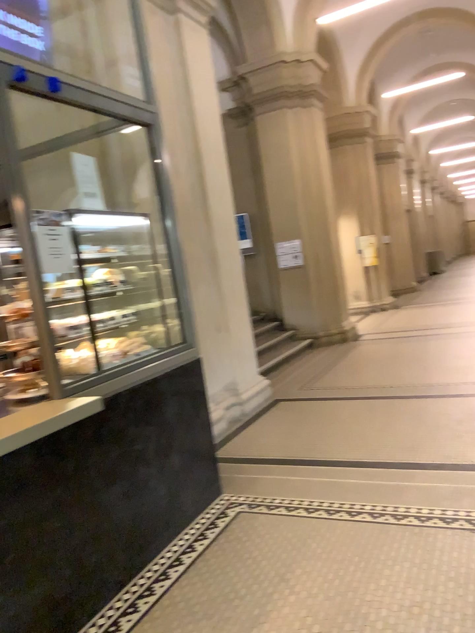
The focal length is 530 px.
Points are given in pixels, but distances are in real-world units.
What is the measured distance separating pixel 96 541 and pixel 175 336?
156cm

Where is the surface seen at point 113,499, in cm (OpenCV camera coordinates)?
(-61, 91, 260)

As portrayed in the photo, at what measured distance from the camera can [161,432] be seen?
2996 mm

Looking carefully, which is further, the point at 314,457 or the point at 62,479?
the point at 314,457

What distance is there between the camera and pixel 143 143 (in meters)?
4.21

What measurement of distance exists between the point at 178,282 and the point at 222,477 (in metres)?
1.42

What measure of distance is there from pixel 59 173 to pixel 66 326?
1.69 metres

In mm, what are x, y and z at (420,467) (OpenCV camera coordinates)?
(1174, 984, 3402)

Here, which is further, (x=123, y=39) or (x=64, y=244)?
(x=123, y=39)

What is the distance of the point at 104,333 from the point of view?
325cm

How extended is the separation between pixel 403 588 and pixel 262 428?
2482 mm

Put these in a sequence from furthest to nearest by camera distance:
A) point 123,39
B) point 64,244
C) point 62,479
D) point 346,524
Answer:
point 123,39 → point 346,524 → point 64,244 → point 62,479

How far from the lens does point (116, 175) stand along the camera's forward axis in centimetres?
414

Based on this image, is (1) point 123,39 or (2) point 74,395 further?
(1) point 123,39

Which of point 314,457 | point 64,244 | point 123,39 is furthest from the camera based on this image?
point 123,39

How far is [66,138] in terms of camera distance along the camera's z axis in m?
3.59

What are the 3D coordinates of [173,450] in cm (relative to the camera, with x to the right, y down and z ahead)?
(-38, 80, 310)

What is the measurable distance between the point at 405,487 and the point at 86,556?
1856mm

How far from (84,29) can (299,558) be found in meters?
3.96

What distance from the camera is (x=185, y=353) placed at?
10.9 ft

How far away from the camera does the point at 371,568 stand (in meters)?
2.41

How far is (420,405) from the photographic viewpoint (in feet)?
15.1

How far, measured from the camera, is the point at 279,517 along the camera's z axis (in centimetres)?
303
